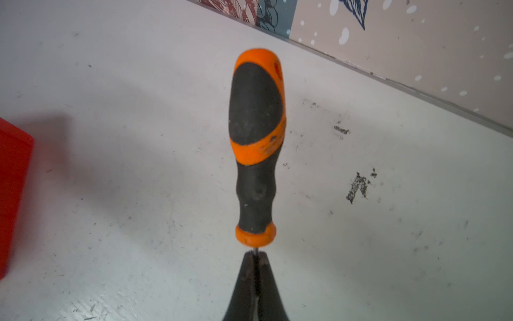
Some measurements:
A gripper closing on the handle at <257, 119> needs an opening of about 0.8 inches.
